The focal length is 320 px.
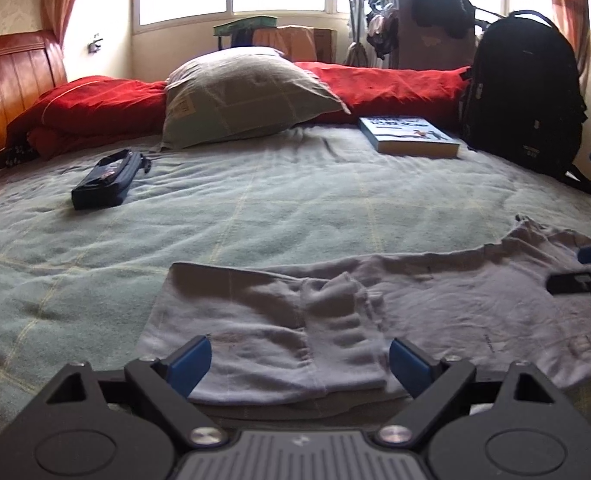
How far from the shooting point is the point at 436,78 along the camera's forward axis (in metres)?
0.916

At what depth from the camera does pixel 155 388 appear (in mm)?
73

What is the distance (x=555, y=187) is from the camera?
538 millimetres

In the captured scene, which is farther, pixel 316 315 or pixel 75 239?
pixel 75 239

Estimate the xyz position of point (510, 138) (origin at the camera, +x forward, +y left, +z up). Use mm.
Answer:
(648, -532, 265)

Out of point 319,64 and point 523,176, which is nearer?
point 523,176

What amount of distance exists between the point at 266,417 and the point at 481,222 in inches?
13.53

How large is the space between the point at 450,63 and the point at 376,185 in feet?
5.794

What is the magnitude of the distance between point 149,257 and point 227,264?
0.082m

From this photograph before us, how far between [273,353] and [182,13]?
2704mm

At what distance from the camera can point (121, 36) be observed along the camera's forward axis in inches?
71.77

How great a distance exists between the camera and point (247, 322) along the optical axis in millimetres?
212

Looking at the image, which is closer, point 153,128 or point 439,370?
point 439,370

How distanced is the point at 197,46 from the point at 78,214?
7.454ft

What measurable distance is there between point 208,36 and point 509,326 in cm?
259.2

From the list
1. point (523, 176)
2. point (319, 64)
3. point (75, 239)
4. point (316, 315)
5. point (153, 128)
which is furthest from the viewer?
point (319, 64)

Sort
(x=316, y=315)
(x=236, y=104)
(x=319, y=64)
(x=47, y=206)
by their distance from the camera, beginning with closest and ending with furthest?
(x=316, y=315), (x=47, y=206), (x=236, y=104), (x=319, y=64)

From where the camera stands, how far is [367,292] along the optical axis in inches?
9.19

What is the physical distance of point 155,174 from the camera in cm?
51.8

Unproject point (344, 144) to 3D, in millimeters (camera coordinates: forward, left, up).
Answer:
(649, -100, 200)

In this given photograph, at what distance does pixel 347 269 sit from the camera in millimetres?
265

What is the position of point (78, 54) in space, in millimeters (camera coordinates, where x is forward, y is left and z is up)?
(1348, 1277, 1127)

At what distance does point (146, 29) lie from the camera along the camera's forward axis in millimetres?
1958
